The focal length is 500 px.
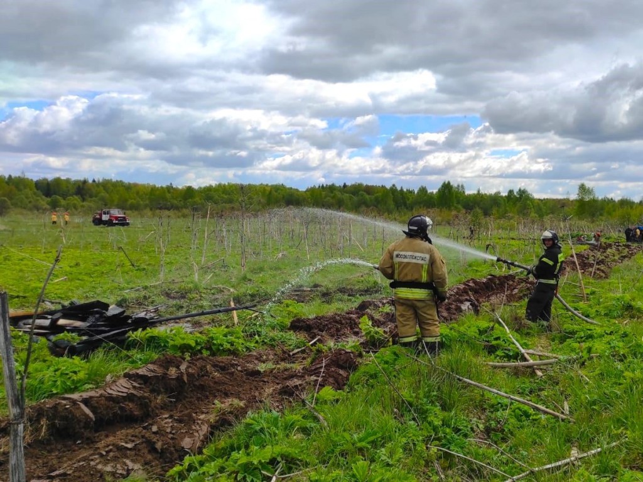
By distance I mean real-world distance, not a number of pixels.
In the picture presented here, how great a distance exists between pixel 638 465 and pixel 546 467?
2.63 feet

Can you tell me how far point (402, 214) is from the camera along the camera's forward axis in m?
50.8

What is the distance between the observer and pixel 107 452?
166 inches

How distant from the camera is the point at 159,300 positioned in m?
12.1

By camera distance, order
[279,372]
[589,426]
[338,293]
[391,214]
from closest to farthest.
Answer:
[589,426] < [279,372] < [338,293] < [391,214]

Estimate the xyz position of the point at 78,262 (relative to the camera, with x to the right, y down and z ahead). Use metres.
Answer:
(-9.05, 0.81, 18.80)

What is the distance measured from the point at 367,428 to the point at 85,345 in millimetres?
4127

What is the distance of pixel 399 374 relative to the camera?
5.88 meters

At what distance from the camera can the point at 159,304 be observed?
11547mm

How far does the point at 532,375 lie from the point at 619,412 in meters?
1.60

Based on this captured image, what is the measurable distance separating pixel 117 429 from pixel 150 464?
32.7 inches

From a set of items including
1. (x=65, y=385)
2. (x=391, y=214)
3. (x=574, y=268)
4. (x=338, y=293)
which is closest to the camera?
(x=65, y=385)

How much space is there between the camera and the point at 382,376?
5.87 m

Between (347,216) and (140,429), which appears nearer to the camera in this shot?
(140,429)

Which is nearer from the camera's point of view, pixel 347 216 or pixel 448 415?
pixel 448 415

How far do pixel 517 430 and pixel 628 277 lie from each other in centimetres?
1234

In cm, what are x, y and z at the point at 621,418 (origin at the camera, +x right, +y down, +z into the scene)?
(273, 162, 459)

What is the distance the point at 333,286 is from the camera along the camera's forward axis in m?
14.1

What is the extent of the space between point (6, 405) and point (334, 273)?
12.0 metres

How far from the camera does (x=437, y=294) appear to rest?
6.89 meters

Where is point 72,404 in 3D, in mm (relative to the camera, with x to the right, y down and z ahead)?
(-2304, 1514, 4668)

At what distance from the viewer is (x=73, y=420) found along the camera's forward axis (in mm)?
4582

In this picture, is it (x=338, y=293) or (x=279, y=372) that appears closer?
(x=279, y=372)
